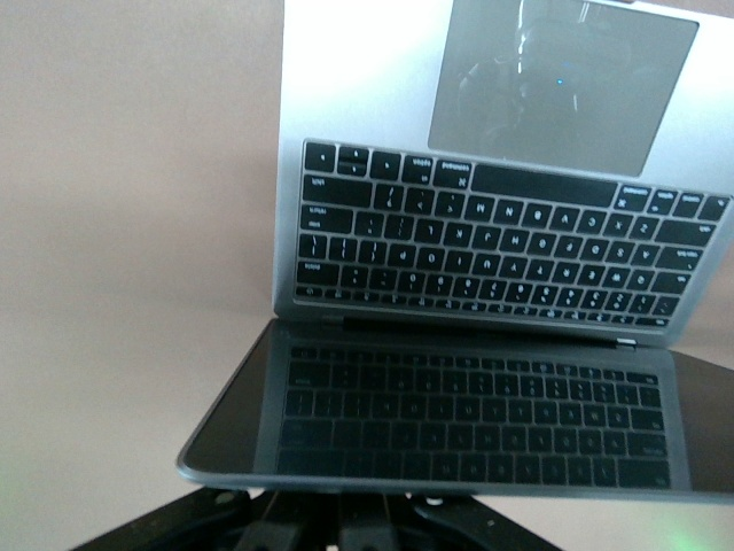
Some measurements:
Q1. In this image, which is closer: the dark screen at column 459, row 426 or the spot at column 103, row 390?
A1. The dark screen at column 459, row 426

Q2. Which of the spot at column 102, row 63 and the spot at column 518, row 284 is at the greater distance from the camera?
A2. The spot at column 518, row 284

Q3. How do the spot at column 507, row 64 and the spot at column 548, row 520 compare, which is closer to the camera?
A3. The spot at column 507, row 64

